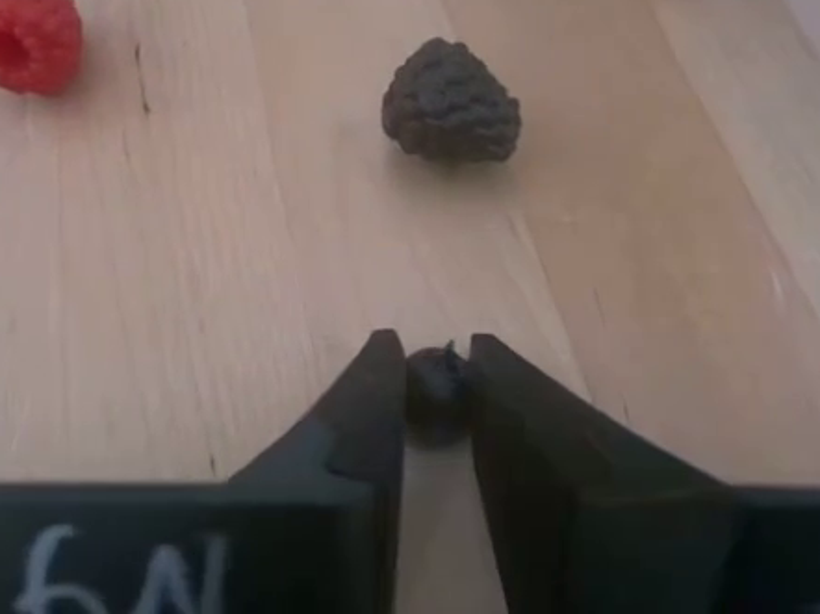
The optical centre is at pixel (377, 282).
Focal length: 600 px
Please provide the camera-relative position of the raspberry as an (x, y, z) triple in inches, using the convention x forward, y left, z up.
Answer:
[4.6, 2.8, 1.9]
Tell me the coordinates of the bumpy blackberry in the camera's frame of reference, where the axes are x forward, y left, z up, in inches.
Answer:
[4.2, -0.5, 1.2]
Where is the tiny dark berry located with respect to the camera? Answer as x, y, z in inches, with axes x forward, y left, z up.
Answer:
[3.8, -0.3, -0.7]
